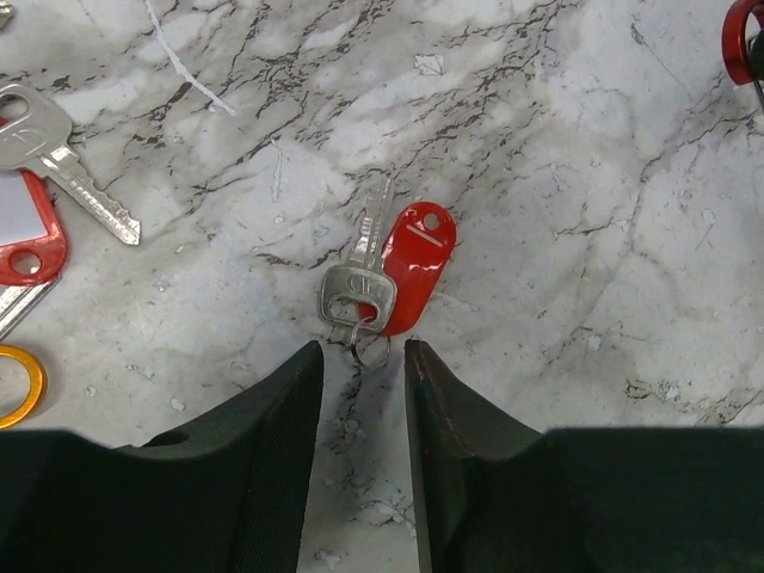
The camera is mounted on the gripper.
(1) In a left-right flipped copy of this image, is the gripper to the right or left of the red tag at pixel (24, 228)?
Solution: left
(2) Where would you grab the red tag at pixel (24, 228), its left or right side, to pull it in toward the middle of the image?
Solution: right
